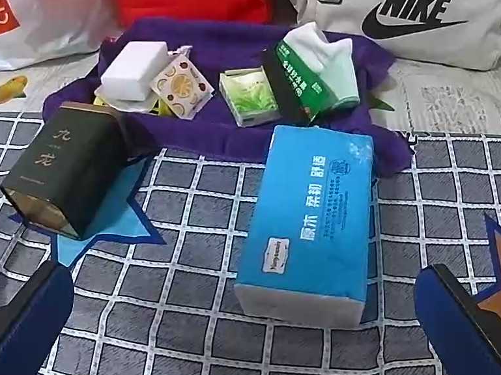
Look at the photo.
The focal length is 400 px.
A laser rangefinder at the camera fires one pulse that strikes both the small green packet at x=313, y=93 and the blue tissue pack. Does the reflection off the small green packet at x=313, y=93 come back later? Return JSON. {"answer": "yes"}
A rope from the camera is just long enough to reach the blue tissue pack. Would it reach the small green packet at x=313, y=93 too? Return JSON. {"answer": "no"}
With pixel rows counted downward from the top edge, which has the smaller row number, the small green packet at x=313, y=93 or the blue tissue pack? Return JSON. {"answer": "the small green packet"}
